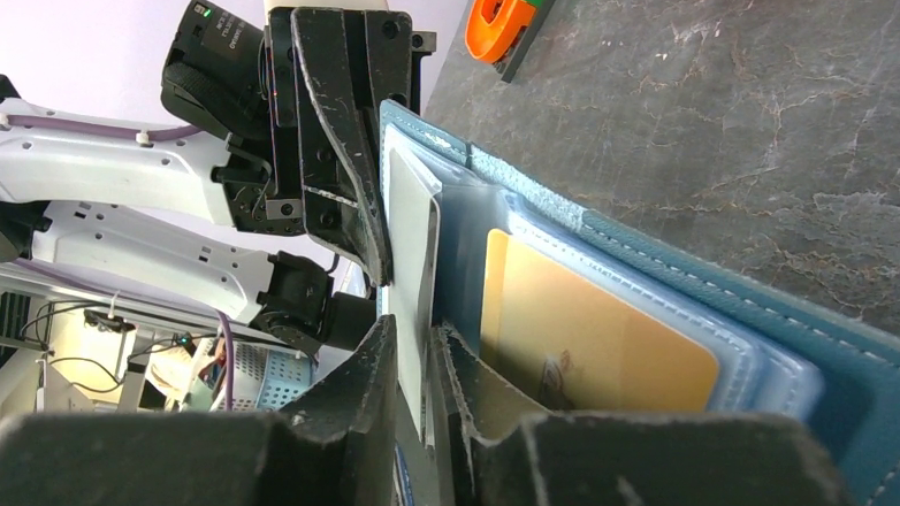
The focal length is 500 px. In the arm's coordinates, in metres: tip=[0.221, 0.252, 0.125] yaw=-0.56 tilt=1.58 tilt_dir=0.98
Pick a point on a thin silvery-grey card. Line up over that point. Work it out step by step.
Thin silvery-grey card: pixel (411, 236)
Where the gripper would land: (413, 323)
Gap right in the image ≈ 0.018 m
Gap up in the image ≈ 0.017 m
Image right, in the arm's axes = (cos(yaw), sin(yaw)) = (cos(-0.56), sin(-0.56)) = (0.847, -0.531)
Image up, in the arm's axes = (-sin(yaw), cos(yaw)) = (0.531, 0.847)
Move = gap right × image right + gap up × image up = 0.018 × (0.847, -0.531) + 0.017 × (0.531, 0.847) = (0.024, 0.005) m
Target = tip + move = (0.221, 0.252) + (0.024, 0.005) = (0.245, 0.257) m
Distance to move = √(0.024² + 0.005²) = 0.025 m
Lined up before the move (within 0.02 m)? 0.025 ≥ 0.02, so no
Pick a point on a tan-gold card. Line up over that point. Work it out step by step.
Tan-gold card: pixel (590, 336)
Where the gripper would land: (413, 323)
Gap right in the image ≈ 0.058 m
Gap up in the image ≈ -0.036 m
Image right, in the arm's axes = (cos(yaw), sin(yaw)) = (cos(-0.56), sin(-0.56)) = (0.847, -0.531)
Image up, in the arm's axes = (-sin(yaw), cos(yaw)) = (0.531, 0.847)
Move = gap right × image right + gap up × image up = 0.058 × (0.847, -0.531) + (-0.036) × (0.531, 0.847) = (0.030, -0.061) m
Target = tip + move = (0.221, 0.252) + (0.030, -0.061) = (0.251, 0.191) m
Distance to move = √(0.030² + (-0.061)²) = 0.068 m
Lined up before the move (within 0.02 m)? 0.068 ≥ 0.02, so no
